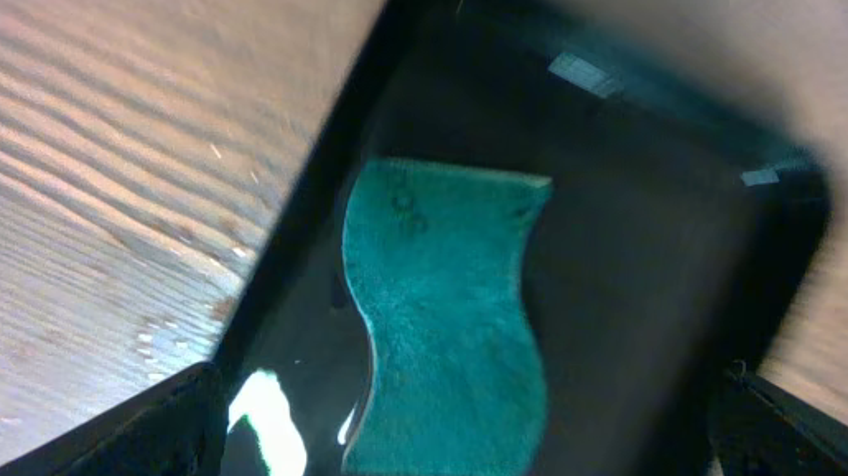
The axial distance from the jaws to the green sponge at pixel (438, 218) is 100 mm.
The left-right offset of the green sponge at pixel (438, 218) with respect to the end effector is 10 mm to the left.
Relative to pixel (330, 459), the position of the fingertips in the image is higher.
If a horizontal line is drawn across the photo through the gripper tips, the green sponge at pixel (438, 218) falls above it.
